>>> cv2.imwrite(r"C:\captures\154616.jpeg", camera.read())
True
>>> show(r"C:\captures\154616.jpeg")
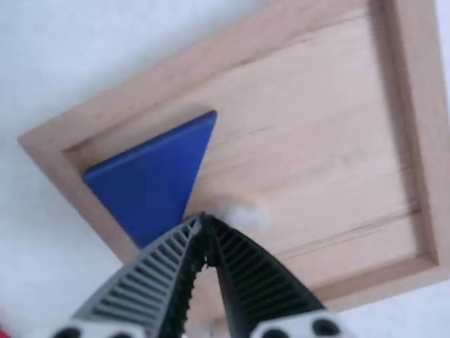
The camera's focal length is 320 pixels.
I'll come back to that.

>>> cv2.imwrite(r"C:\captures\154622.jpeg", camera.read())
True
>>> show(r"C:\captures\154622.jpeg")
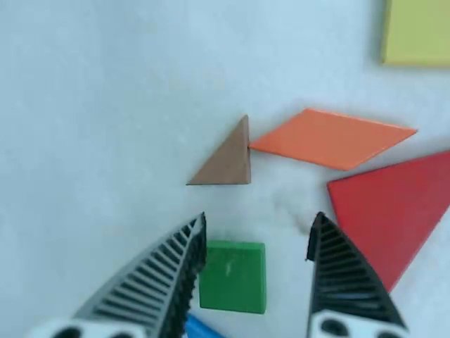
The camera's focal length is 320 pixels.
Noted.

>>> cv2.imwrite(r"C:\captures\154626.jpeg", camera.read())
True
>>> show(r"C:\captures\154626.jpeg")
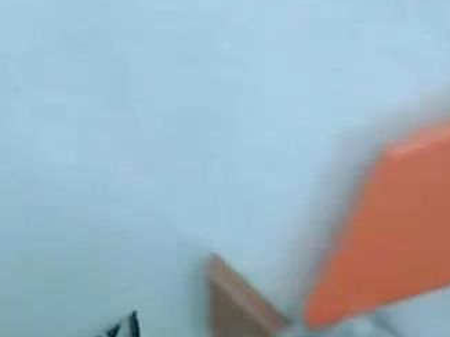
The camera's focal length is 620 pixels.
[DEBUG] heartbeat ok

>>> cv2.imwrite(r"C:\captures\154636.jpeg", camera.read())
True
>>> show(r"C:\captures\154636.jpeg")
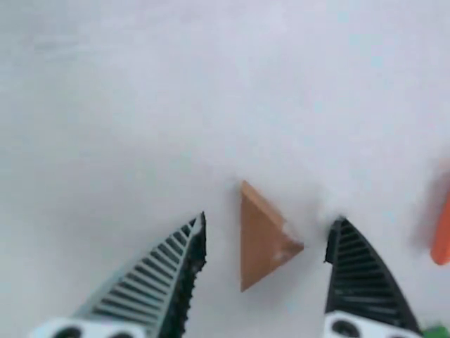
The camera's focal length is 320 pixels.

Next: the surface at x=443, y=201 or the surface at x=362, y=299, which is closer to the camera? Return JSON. {"result": "surface at x=362, y=299"}
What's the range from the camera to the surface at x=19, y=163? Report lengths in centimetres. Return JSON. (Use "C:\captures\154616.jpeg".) {"result_cm": 11.4}
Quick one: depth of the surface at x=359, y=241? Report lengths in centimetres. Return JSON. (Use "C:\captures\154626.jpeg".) {"result_cm": 10.6}
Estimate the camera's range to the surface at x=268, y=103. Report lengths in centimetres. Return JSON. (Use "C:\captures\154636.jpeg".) {"result_cm": 11.3}
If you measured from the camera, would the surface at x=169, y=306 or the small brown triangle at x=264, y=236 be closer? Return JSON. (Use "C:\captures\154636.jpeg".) {"result": "surface at x=169, y=306"}
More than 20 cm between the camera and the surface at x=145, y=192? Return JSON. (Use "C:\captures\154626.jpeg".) {"result": false}
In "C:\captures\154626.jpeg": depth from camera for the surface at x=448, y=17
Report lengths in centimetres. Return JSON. {"result_cm": 9.8}
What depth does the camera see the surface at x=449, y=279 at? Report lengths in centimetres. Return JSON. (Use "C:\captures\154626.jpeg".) {"result_cm": 10.4}
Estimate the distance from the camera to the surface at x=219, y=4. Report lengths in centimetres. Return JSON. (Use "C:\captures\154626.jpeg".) {"result_cm": 10.2}
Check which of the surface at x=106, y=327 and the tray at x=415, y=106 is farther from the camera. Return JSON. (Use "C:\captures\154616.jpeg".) {"result": "tray at x=415, y=106"}
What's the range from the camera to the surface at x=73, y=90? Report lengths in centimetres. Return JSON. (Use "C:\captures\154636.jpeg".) {"result_cm": 12.8}
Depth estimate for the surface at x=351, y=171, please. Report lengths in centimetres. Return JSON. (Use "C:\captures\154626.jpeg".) {"result_cm": 10.6}
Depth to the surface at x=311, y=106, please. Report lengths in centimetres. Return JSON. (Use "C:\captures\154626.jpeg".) {"result_cm": 10.4}
